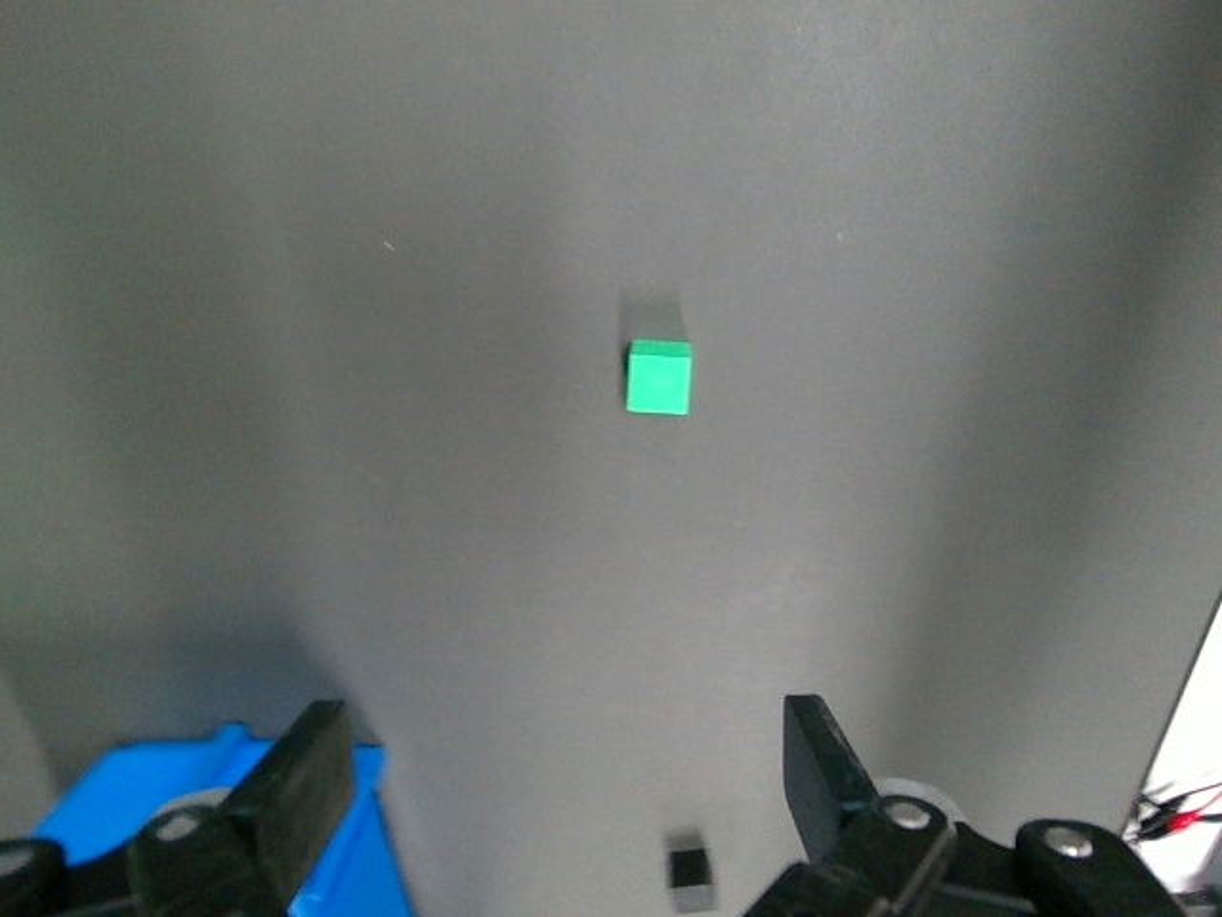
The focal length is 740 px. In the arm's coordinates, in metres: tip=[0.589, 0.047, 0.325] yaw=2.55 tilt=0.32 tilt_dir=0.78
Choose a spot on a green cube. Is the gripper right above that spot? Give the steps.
Green cube: pixel (659, 363)
Going straight down, the gripper lands at: (631, 376)
Offset right in the picture ≈ 0.017 m
Offset up in the picture ≈ 0.008 m
Picture right, in the arm's axes = (cos(yaw), sin(yaw)) = (cos(2.55), sin(2.55)) = (-0.830, 0.558)
Picture up, in the arm's axes = (-sin(yaw), cos(yaw)) = (-0.558, -0.830)
Move = offset right * picture right + offset up * picture up = 0.017 * (-0.830, 0.558) + 0.008 * (-0.558, -0.830) = (-0.019, 0.003) m
Target = tip + move = (0.589, 0.047) + (-0.019, 0.003) = (0.570, 0.050) m
Length of the move = sqrt((-0.019)^2 + 0.003^2) = 0.019 m
Lined up (within 0.02 m)? 0.019 < 0.02, so yes
